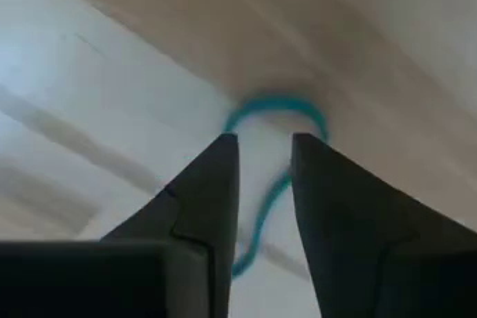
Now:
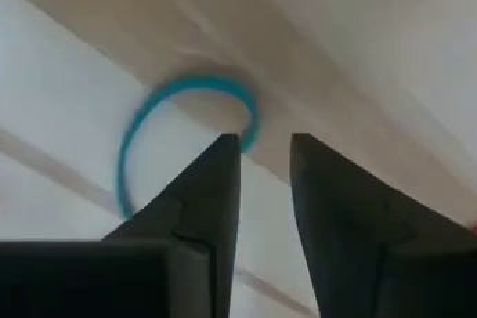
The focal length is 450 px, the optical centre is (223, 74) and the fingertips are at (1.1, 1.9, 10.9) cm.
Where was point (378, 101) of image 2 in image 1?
[472, 108]
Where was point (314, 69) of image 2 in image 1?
[402, 79]
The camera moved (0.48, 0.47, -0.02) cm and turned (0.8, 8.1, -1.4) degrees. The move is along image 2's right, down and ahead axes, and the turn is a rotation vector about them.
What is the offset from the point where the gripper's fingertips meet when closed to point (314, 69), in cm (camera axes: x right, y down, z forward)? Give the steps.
In image 1: (402, 79)
Lens distortion: small
Corrected for the turn = (402, 79) rotated by (-0.8, -8.1, 1.4) degrees = (332, 88)
Disparity in y = 88 - 69 = 19 px
Pixels from centre = 88 - 74 = 14 px
Depth = (focal length * move down - pixels from centre * move ahead) / disparity = (450 * 0.47 - 14 * (-0.02)) / 19 = (211.5 - (-0.28)) / 19 = 211.78 / 19 = 11.1 cm
Right of the camera = (x - centre x) * depth / focal length = (314 - 223) * 11.1 / 450 = 2.2 cm
Down from the camera = (y - centre y) * depth / focal length = (69 - 74) * 11.1 / 450 = -0.1 cm
From the fingertips = (right, down, depth) - fingertips = (2.2, -0.1, 11.1) - (1.1, 1.9, 10.9) = (1.1, -2.0, 0.2) cm
Between the fingers? maybe
